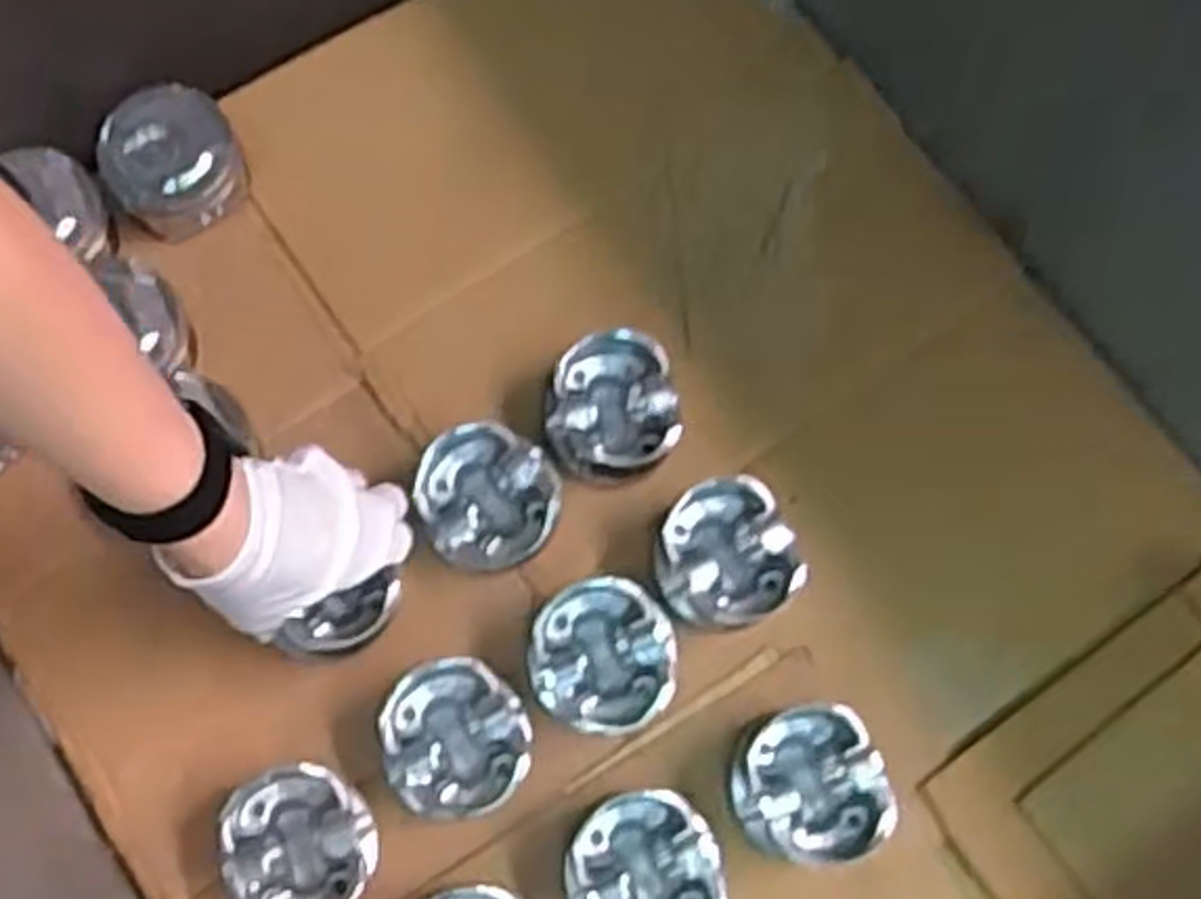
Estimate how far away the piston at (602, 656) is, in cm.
70.1
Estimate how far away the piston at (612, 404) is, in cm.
75.6
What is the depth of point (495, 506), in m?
0.713
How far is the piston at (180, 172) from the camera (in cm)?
78.8
